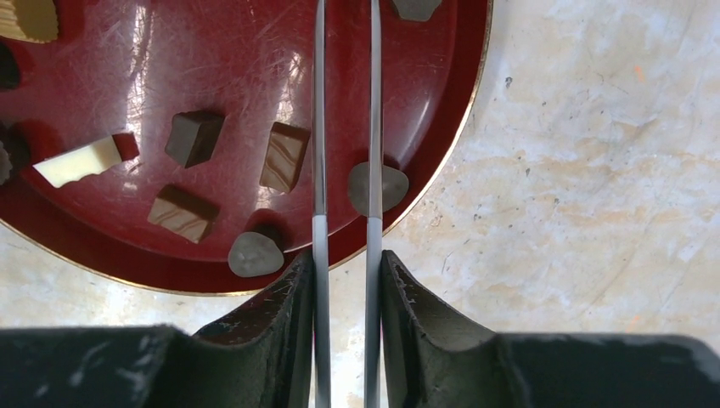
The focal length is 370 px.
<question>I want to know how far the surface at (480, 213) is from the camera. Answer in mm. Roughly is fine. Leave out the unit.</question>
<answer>237</answer>
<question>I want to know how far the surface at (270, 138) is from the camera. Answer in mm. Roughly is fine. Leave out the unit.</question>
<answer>199</answer>
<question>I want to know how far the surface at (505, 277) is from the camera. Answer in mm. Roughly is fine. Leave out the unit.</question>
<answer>255</answer>
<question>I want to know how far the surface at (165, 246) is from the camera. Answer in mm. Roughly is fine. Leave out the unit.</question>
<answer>238</answer>
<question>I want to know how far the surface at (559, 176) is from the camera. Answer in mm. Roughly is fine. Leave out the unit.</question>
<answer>229</answer>
